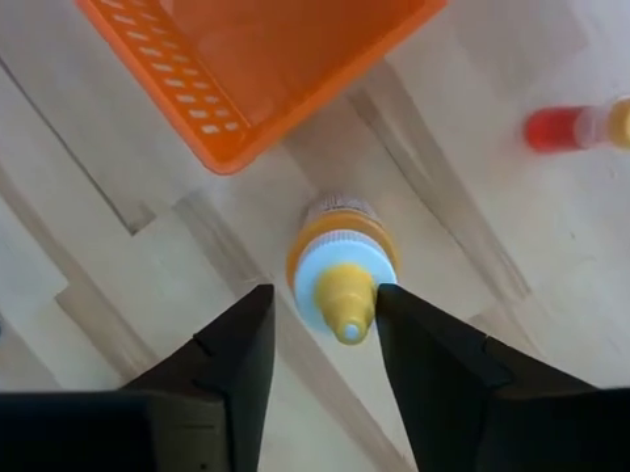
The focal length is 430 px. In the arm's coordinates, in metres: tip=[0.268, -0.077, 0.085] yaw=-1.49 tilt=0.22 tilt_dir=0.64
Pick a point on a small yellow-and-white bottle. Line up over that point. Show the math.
Small yellow-and-white bottle: pixel (343, 255)
Spot straight below the gripper: (338, 308)
Gap right in the image: about 0.001 m
Gap up in the image: about 0.012 m
Image right, in the arm's axes = (cos(yaw), sin(yaw)) = (cos(-1.49), sin(-1.49)) = (0.081, -0.997)
Image up, in the arm's axes = (-sin(yaw), cos(yaw)) = (0.997, 0.081)
Move = gap right * image right + gap up * image up = 0.001 * (0.081, -0.997) + 0.012 * (0.997, 0.081) = (0.012, 0.000) m
Target = tip + move = (0.268, -0.077) + (0.012, 0.000) = (0.280, -0.077) m
Length of the move = sqrt(0.012^2 + 0.000^2) = 0.012 m
Lined up before the move (within 0.02 m)? 0.012 < 0.02, so yes
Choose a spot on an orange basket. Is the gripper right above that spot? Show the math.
Orange basket: pixel (240, 63)
Spot straight below the gripper: (338, 308)
Gap right in the image: about -0.048 m
Gap up in the image: about 0.080 m
Image right, in the arm's axes = (cos(yaw), sin(yaw)) = (cos(-1.49), sin(-1.49)) = (0.081, -0.997)
Image up, in the arm's axes = (-sin(yaw), cos(yaw)) = (0.997, 0.081)
Move = gap right * image right + gap up * image up = -0.048 * (0.081, -0.997) + 0.080 * (0.997, 0.081) = (0.076, 0.054) m
Target = tip + move = (0.268, -0.077) + (0.076, 0.054) = (0.344, -0.023) m
Length of the move = sqrt(0.076^2 + 0.054^2) = 0.093 m
Lined up (within 0.02 m)? 0.093 >= 0.02, so no
